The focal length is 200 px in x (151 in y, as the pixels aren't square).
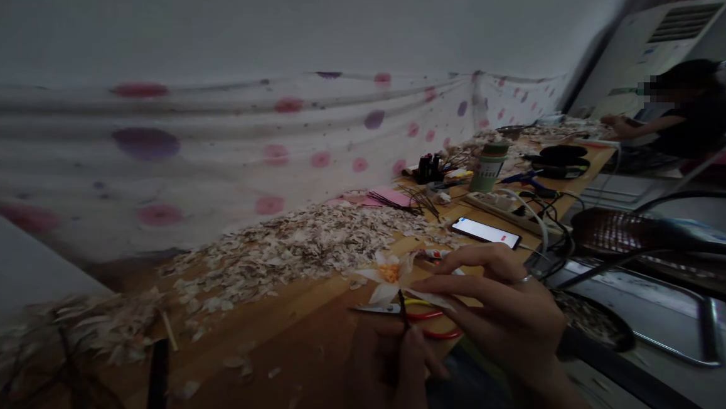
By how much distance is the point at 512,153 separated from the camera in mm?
1145

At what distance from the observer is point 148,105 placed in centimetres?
35.7

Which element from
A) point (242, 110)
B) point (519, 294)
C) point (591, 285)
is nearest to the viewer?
point (519, 294)

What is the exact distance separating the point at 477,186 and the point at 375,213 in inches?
16.36

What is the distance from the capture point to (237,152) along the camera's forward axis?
48.8 cm

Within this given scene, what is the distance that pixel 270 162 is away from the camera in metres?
0.553

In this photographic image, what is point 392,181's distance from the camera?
89.8cm

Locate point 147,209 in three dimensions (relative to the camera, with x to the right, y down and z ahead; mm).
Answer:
(-515, 16, 453)

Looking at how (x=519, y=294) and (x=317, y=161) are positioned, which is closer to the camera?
(x=519, y=294)

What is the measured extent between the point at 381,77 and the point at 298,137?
383 mm

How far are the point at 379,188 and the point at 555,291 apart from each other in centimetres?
91.6

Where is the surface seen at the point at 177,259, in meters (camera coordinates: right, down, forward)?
(-0.499, 0.196, 0.513)

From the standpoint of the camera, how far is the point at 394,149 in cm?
84.9

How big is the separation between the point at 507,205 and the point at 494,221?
79 millimetres

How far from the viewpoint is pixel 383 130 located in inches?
29.79

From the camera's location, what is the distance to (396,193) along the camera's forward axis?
0.783m

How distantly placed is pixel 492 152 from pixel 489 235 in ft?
1.238

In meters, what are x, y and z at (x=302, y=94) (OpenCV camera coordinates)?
(-0.158, -0.374, 0.504)

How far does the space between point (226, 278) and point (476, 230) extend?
641mm

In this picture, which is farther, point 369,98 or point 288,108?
point 369,98

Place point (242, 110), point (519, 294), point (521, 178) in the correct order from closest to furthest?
point (519, 294), point (242, 110), point (521, 178)

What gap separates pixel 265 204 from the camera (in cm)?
61.8

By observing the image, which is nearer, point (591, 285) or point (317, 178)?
point (317, 178)
